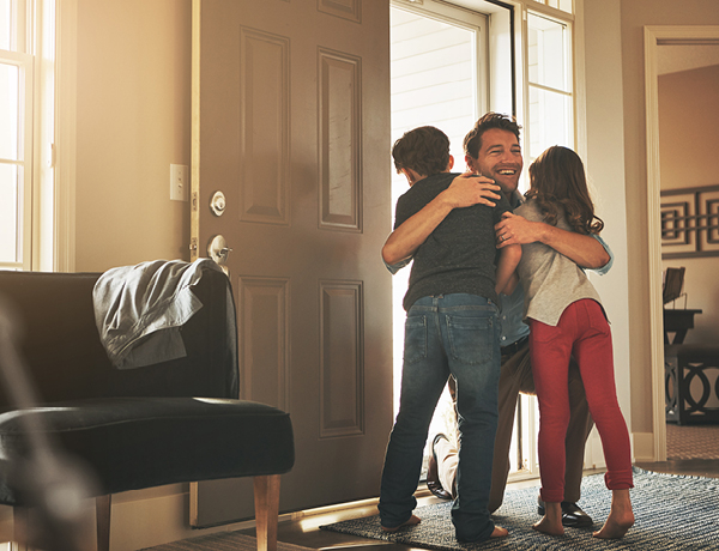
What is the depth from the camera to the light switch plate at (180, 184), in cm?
260.2
